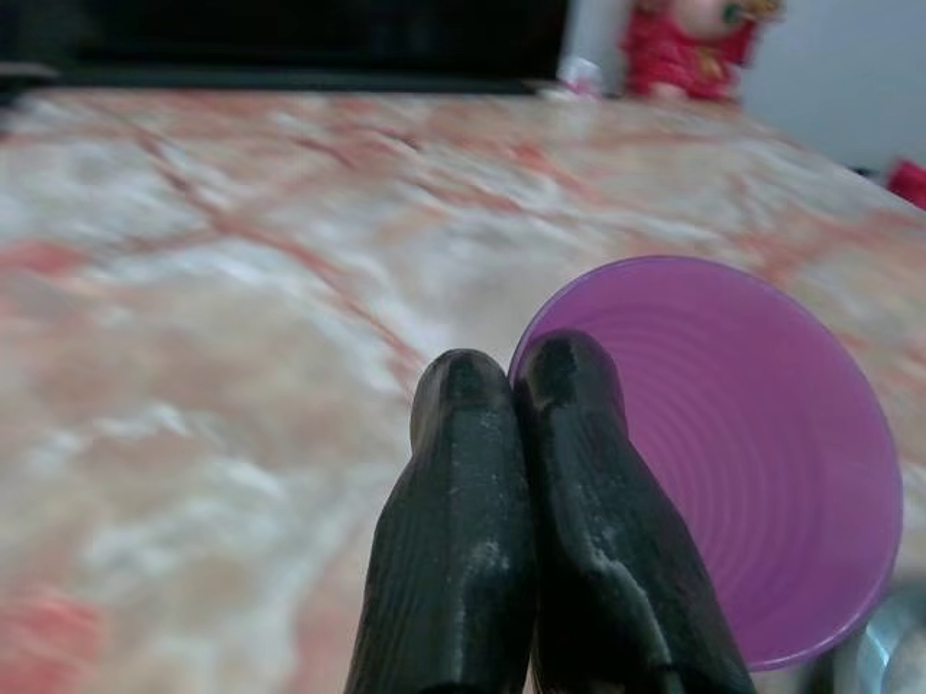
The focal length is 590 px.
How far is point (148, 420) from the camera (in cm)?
28.0
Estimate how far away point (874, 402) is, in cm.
11.6
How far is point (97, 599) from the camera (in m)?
0.212
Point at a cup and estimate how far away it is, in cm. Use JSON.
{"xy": [751, 463], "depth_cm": 13.2}
